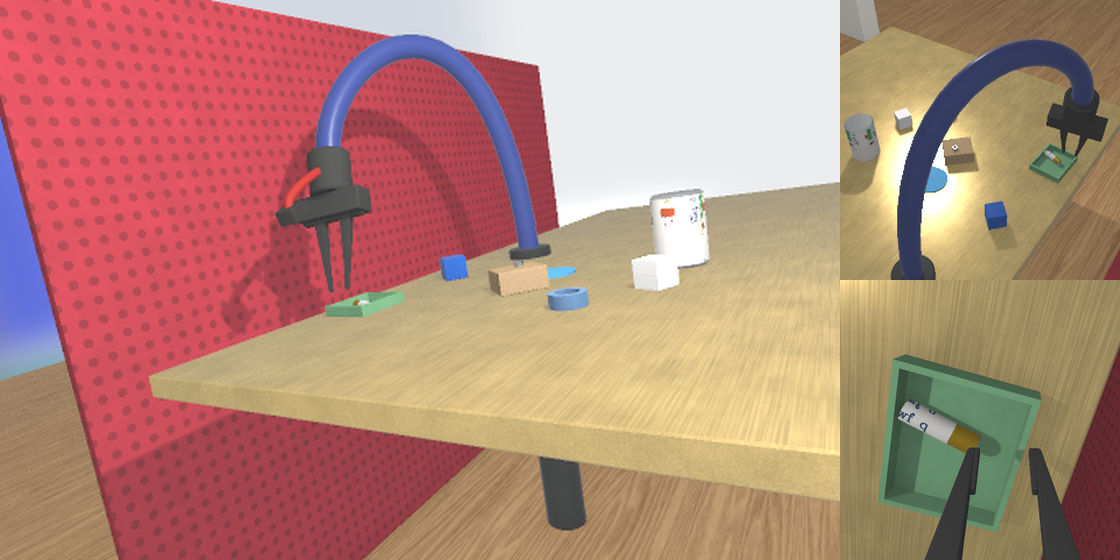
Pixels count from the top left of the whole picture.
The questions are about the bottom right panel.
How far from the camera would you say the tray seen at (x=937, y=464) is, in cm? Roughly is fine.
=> 19 centimeters
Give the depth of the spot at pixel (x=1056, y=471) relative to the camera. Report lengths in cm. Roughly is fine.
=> 18 centimeters
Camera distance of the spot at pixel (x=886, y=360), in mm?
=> 171 millimeters
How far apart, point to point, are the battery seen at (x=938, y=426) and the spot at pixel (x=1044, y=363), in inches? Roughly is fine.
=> 3 inches
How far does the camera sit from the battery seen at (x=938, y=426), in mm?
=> 164 millimeters
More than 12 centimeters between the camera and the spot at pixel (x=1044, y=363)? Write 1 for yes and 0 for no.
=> 1
